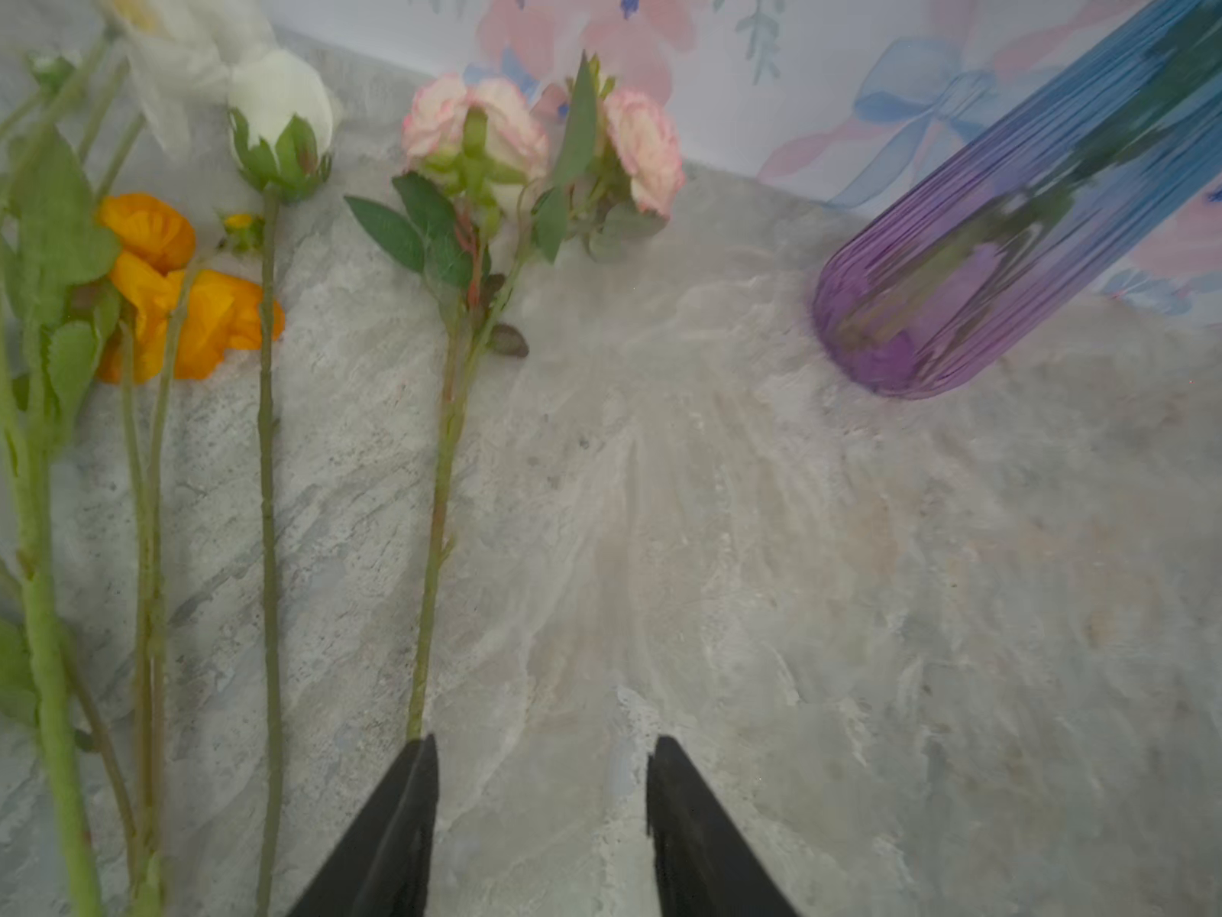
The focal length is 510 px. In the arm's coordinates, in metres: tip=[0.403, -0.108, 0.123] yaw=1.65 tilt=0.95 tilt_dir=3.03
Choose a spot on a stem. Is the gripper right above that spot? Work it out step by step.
Stem: at (271, 196)
Where the gripper would land: (462, 756)
Gap right in the picture ≈ -0.106 m
Gap up in the picture ≈ 0.222 m
Picture right, in the arm's axes = (cos(yaw), sin(yaw)) = (cos(1.65), sin(1.65)) = (-0.079, 0.997)
Picture up, in the arm's axes = (-sin(yaw), cos(yaw)) = (-0.997, -0.079)
Move = gap right · picture right + gap up · picture up = -0.106 · (-0.079, 0.997) + 0.222 · (-0.997, -0.079) = (-0.213, -0.123) m
New position = tip + move = (0.403, -0.108) + (-0.213, -0.123) = (0.190, -0.231) m
Distance to move = √((-0.213)² + (-0.123)²) = 0.246 m
Lined up (within 0.02 m)? 0.246 ≥ 0.02, so no
